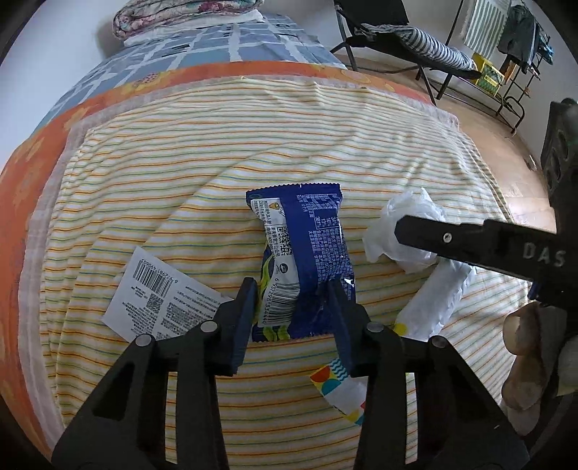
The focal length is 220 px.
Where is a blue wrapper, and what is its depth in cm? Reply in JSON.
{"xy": [306, 250], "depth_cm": 11.4}
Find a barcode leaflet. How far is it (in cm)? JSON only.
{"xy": [145, 273], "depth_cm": 11.9}
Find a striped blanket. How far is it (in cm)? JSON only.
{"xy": [159, 178], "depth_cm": 15.4}
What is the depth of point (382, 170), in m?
0.190
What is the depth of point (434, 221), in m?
0.109
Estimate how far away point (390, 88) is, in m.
0.349
